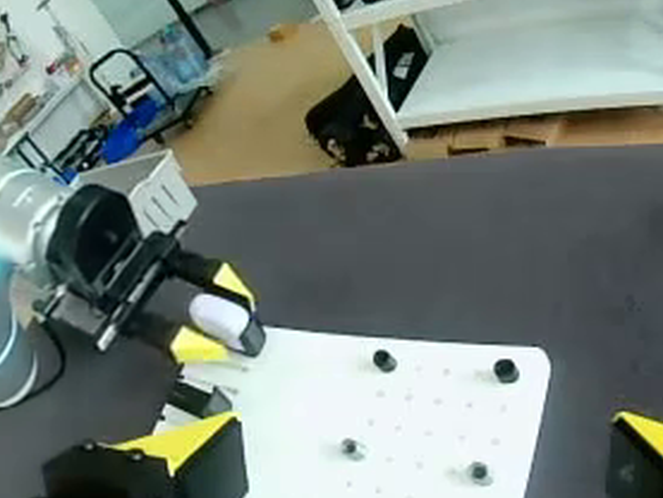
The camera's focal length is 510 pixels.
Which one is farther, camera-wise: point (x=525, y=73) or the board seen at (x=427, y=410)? Point (x=525, y=73).
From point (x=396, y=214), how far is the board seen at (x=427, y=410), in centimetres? Approximately 18.6 cm.
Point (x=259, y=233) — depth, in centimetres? Approximately 51.4 cm.
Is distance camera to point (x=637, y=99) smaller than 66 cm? Nope.
